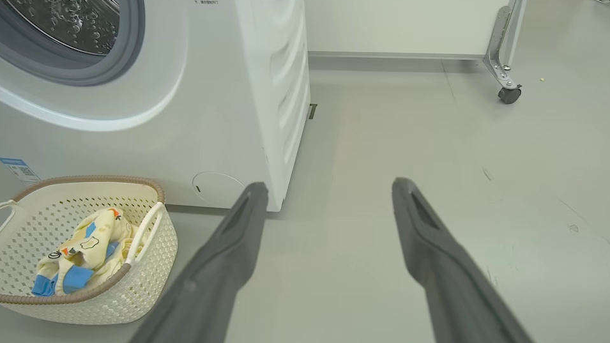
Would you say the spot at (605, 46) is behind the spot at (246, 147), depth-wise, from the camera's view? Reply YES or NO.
YES
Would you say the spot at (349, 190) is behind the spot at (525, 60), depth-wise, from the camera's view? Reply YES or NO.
NO
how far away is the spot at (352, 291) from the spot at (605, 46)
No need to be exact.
56 inches
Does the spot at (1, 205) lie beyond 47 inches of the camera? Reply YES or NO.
NO
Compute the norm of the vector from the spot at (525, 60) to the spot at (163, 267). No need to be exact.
50 inches
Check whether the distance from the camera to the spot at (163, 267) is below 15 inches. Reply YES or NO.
NO
